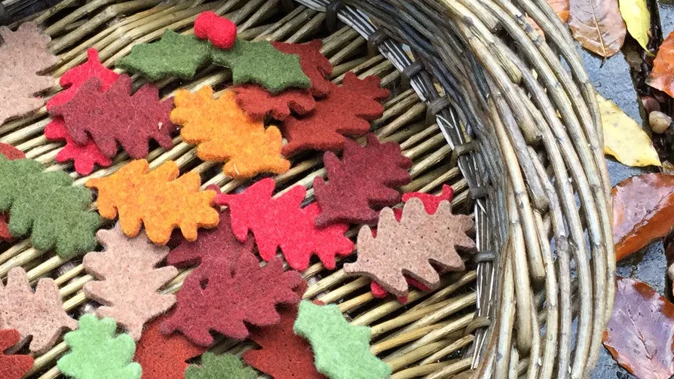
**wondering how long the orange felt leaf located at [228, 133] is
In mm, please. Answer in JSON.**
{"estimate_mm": 75}

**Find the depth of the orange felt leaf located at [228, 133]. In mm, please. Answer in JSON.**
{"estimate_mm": 741}

